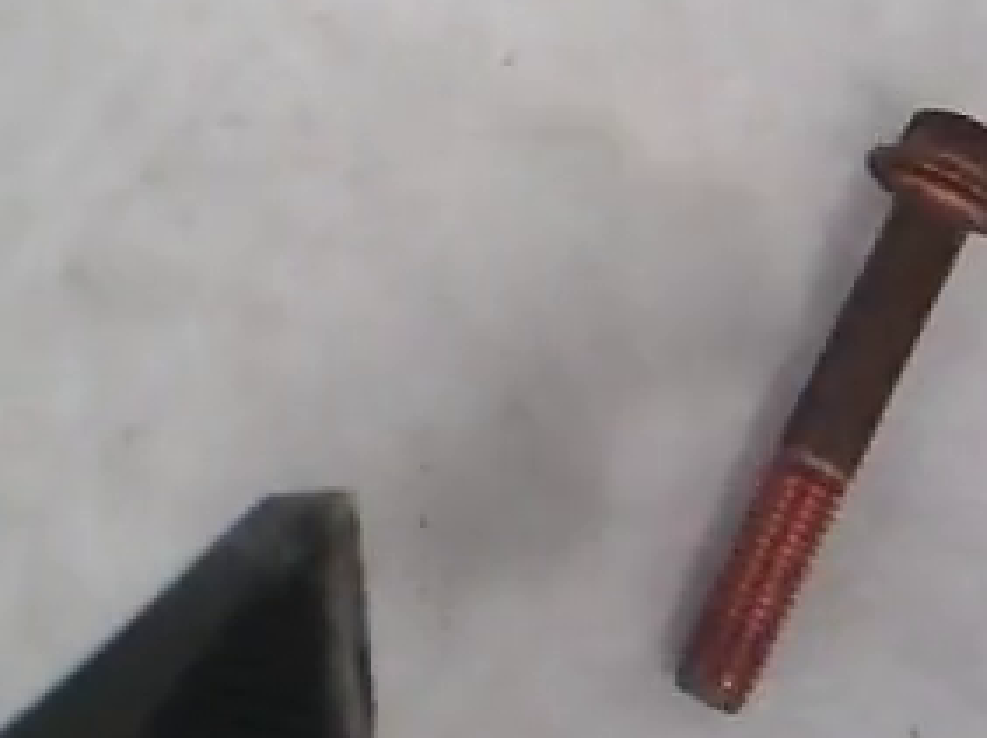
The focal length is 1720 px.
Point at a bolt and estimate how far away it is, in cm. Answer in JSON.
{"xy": [873, 382], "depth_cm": 21.7}
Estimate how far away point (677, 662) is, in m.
0.209
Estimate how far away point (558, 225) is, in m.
0.220
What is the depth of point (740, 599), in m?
0.205
